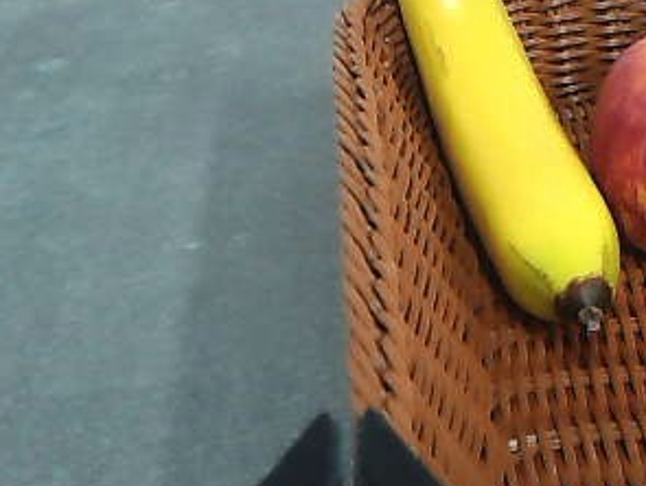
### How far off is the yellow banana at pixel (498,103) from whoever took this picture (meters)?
0.319 meters

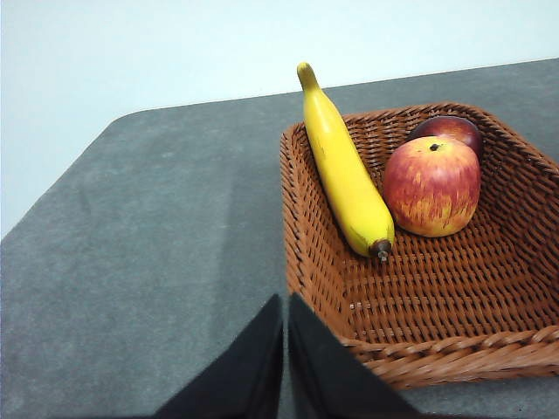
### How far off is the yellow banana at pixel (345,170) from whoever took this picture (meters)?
0.322 meters

